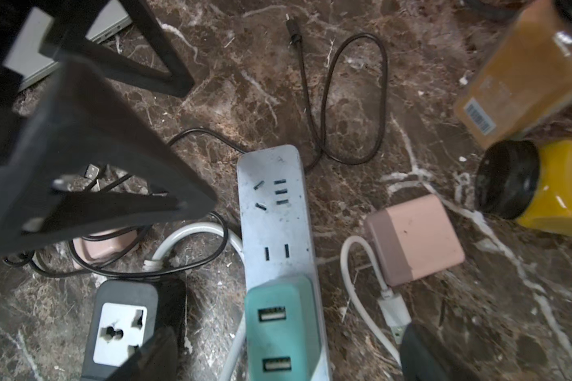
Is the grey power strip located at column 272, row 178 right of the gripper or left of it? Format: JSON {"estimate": "left"}
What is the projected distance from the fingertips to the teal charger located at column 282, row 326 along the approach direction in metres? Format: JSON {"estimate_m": 0.015}
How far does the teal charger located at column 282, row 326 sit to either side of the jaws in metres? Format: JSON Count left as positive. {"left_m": 0.004}
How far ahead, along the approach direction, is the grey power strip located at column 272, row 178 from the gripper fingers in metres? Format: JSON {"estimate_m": 0.100}
